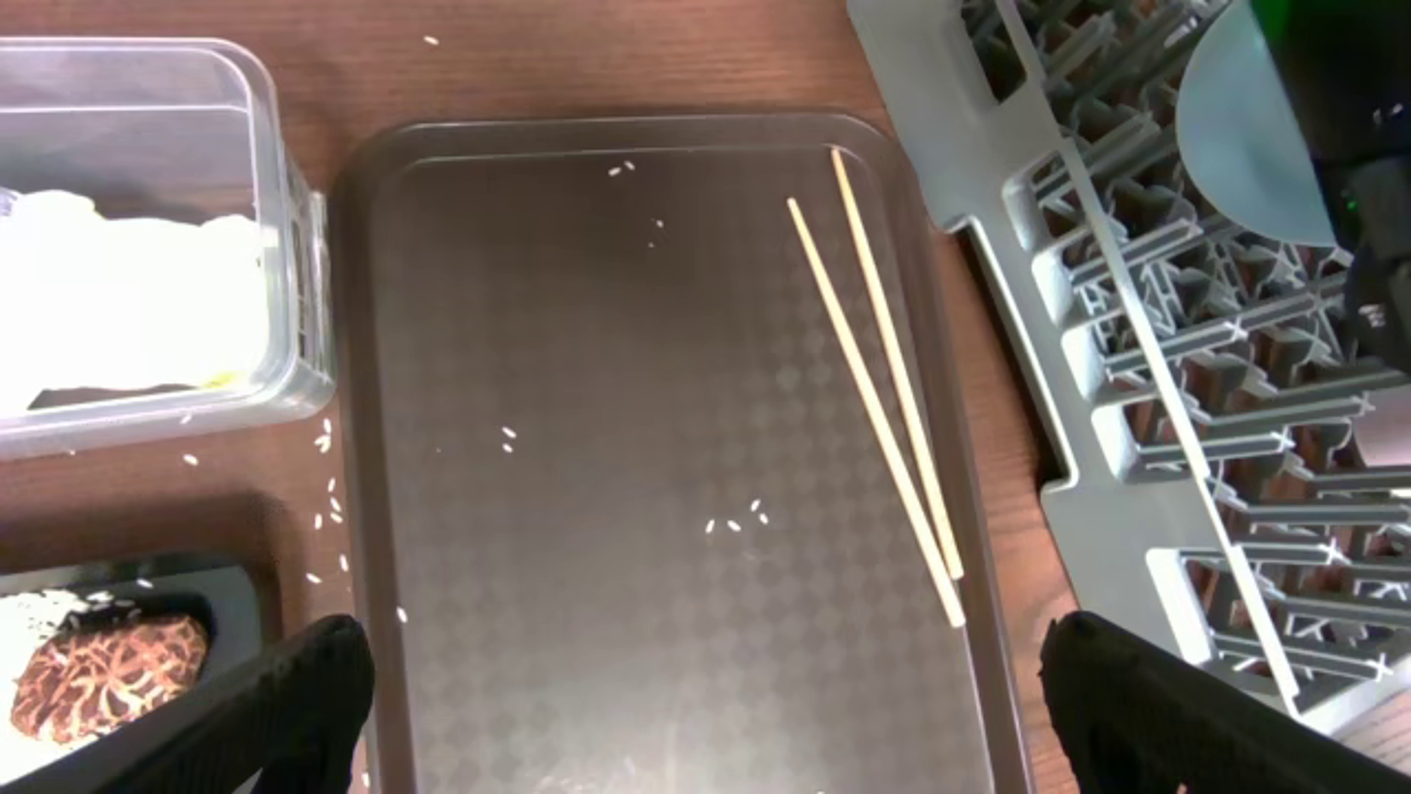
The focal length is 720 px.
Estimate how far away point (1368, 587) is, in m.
0.399
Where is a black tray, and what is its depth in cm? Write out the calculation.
Location: (629, 653)
Opposite edges: (351, 473), (966, 447)
Size in the image = √((966 - 351)² + (473 - 447)²) = 616 px
Real size ≈ 30.2 cm
Depth = focal length × real size / size in the image = 720 × 30.2 / 616 = 35.3 cm
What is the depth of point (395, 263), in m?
0.340
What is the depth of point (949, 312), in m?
0.398
